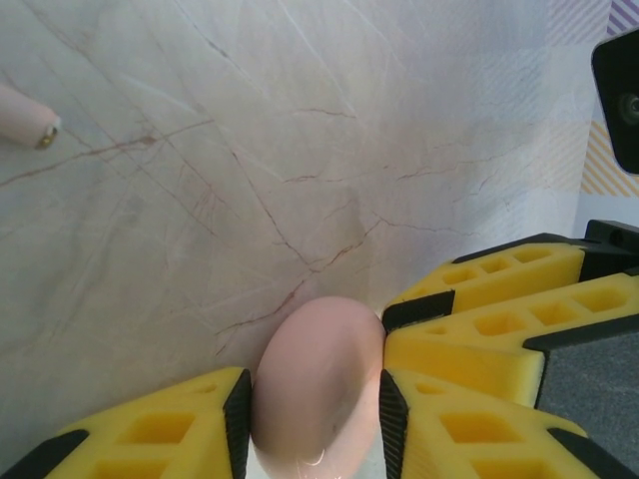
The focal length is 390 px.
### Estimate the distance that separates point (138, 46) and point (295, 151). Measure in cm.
Around 4.2cm.

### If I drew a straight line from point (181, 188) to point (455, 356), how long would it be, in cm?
Around 7.2cm.

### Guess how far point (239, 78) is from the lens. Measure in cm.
Around 8.1cm.

